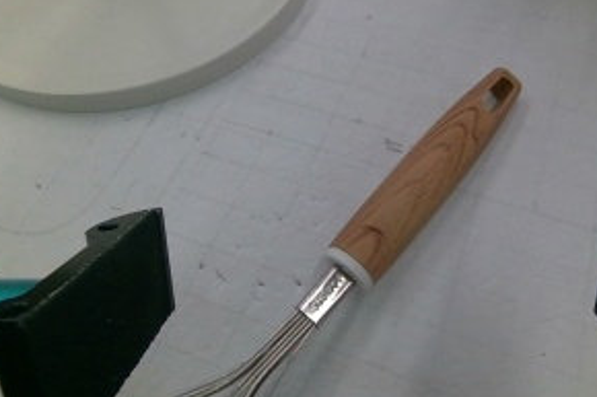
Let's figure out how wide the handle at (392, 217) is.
Approximately 2.2 cm
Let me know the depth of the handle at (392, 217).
Approximately 15.9 cm
